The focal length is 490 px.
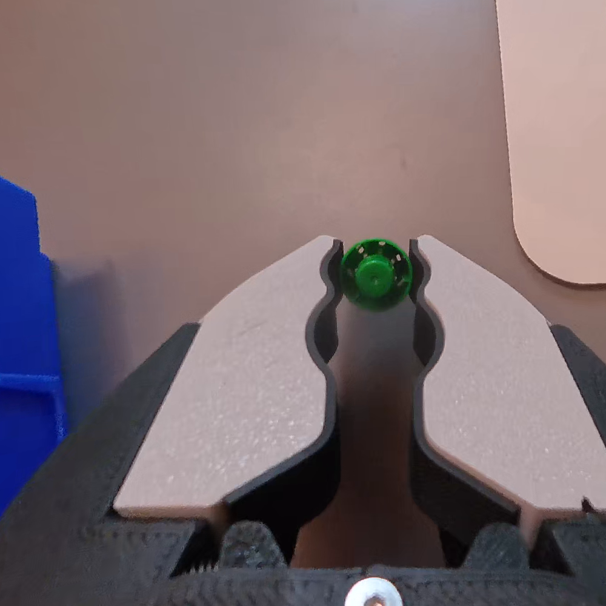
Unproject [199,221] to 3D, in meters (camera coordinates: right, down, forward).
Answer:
(-0.035, -0.030, 0.182)

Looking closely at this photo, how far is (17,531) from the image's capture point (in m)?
0.068

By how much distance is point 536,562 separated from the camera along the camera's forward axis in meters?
0.062

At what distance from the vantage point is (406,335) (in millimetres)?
149

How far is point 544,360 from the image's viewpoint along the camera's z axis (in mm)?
82

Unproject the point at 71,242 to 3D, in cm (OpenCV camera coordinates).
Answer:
(-8.4, -2.3, 19.9)

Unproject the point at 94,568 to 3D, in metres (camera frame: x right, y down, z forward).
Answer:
(-0.023, 0.031, 0.063)

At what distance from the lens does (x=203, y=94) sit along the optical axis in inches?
7.58

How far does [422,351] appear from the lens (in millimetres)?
106

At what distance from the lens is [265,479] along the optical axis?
0.070 metres

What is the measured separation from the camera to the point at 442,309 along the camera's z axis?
9.5cm

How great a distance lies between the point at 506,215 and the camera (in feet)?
0.476
